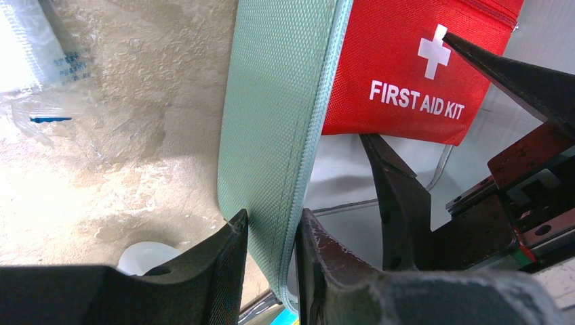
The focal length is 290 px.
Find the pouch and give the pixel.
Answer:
(407, 61)

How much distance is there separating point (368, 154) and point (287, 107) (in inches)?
3.88

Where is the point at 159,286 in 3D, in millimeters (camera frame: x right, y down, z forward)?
(-19, 18, 42)

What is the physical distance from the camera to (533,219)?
13.2 centimetres

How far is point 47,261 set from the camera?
0.152 meters

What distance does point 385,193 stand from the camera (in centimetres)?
17.3

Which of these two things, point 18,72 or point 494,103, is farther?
point 494,103

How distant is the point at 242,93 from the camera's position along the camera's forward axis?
0.473 feet

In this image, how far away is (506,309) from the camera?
0.031 meters

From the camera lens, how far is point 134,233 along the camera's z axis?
6.76 inches

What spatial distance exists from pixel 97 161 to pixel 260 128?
0.279ft

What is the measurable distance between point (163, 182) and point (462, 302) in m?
0.165

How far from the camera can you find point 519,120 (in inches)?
9.98

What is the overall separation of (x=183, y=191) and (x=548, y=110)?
0.610 ft

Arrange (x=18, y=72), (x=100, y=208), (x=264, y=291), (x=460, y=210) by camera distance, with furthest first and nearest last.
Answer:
1. (x=264, y=291)
2. (x=460, y=210)
3. (x=100, y=208)
4. (x=18, y=72)

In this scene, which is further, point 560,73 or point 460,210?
point 460,210

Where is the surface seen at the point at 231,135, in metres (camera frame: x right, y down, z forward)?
(-0.033, -0.016, 0.158)

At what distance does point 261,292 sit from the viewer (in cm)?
25.9
